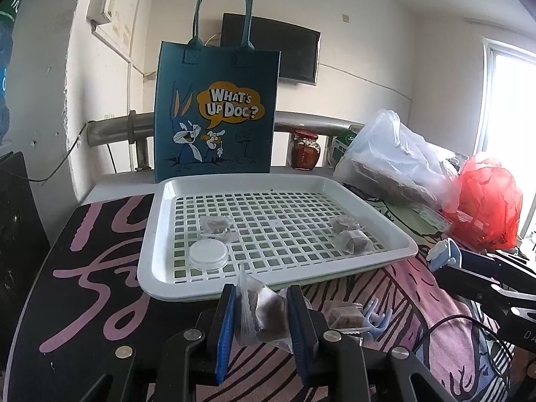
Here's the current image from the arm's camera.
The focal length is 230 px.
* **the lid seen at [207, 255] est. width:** 38 mm
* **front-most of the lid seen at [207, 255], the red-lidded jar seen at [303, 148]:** the lid
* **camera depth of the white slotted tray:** 325 mm
